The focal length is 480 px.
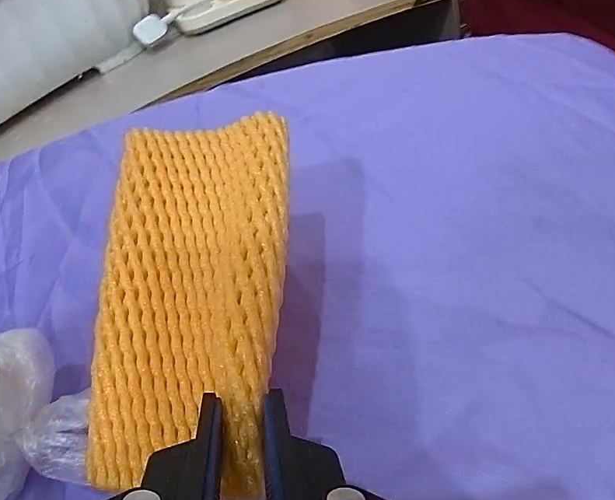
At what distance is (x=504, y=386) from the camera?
0.503ft

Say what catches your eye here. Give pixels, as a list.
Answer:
- orange foam fruit net [194, 297]

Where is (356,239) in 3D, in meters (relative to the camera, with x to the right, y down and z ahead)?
(0.022, -0.005, 0.212)

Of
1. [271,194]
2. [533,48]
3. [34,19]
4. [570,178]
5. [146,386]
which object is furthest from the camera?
[34,19]

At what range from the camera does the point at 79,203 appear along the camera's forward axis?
27.7cm

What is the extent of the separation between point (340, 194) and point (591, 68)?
20.9 cm

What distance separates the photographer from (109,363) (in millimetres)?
133

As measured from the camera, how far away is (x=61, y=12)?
43.9 cm

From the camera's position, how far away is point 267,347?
0.417 ft

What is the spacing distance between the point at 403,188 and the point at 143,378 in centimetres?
15.1

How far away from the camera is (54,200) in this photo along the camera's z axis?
28.5cm

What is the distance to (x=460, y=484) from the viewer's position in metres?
0.135

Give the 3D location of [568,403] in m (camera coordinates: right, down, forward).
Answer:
(0.092, 0.050, 0.143)

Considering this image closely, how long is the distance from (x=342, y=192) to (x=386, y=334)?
0.082m

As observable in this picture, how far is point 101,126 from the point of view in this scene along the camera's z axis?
1.104 feet

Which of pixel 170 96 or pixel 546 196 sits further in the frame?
pixel 170 96

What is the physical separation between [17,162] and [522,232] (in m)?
0.368

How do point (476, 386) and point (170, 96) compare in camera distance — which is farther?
point (170, 96)
